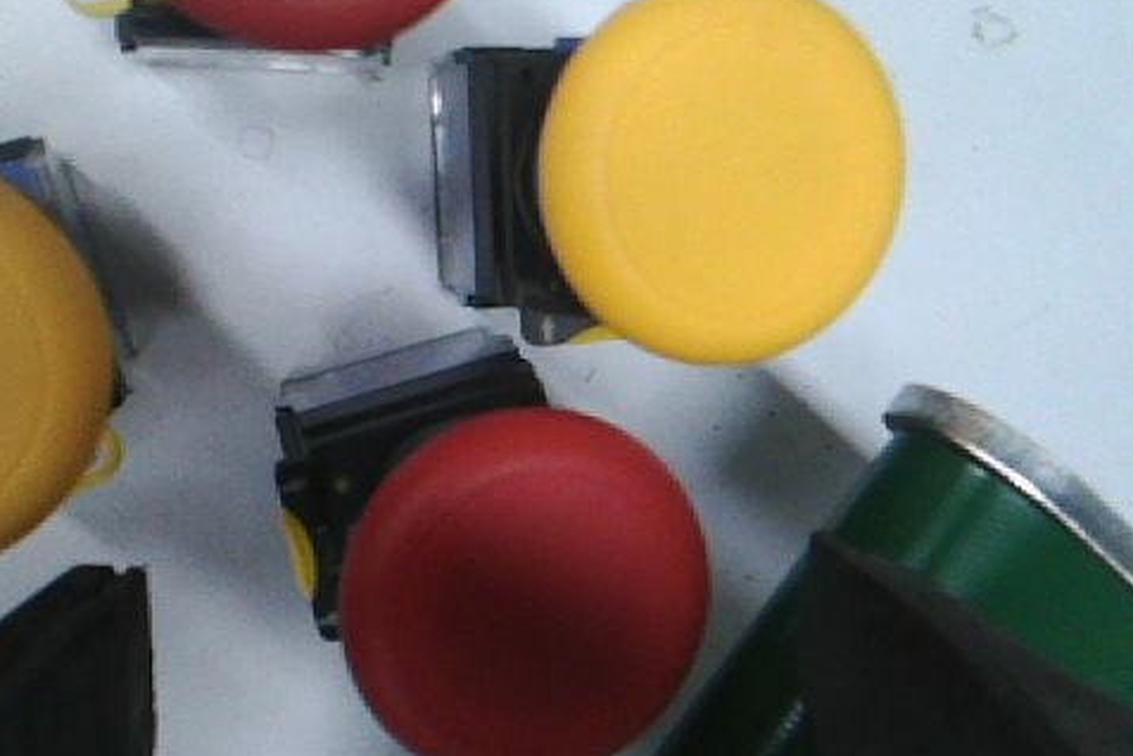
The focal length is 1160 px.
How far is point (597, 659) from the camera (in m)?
0.12
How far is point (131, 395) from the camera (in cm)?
17.7
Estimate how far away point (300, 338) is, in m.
0.18
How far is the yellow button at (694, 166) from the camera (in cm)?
11.9
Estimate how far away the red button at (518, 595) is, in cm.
11.8
